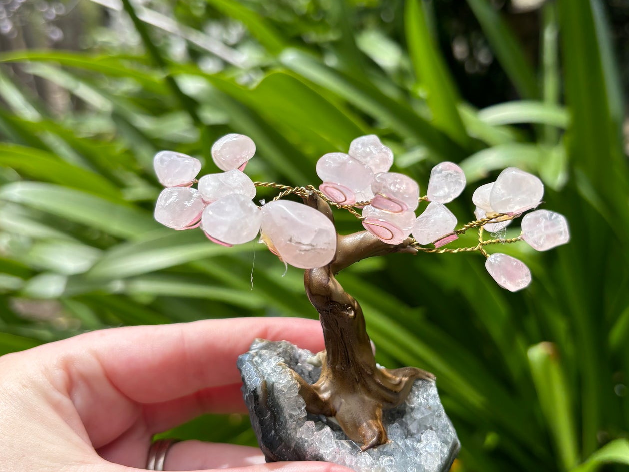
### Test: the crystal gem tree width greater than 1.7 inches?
Yes

